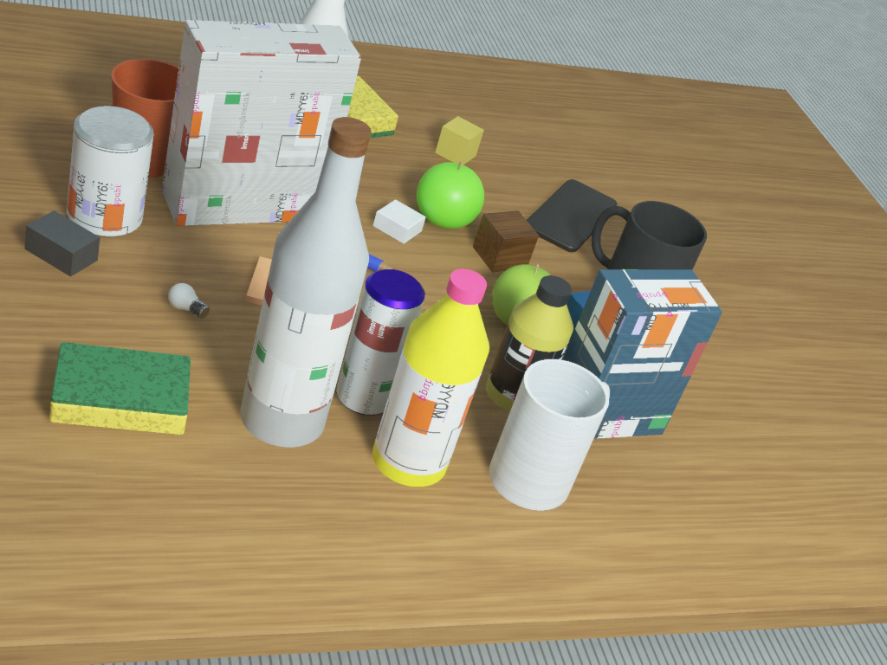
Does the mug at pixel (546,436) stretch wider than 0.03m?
Yes
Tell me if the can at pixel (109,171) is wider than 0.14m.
No
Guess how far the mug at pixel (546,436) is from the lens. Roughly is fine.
~1.1m
